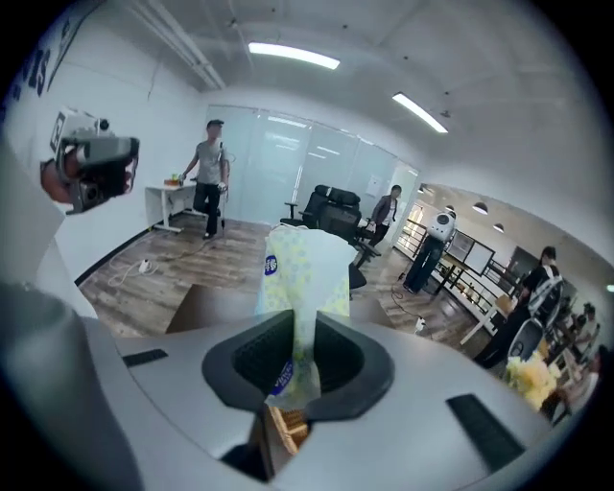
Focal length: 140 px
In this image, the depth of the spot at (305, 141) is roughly 262.6 centimeters.
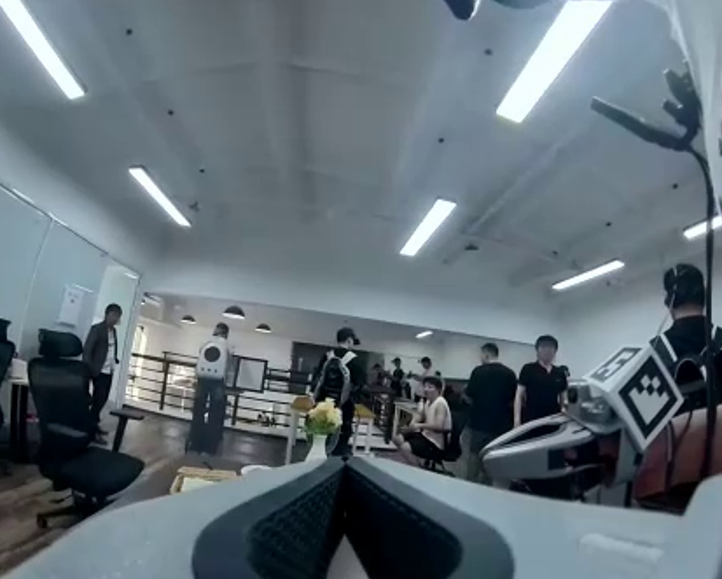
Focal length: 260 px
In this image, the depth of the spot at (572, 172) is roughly 250.0 centimeters.
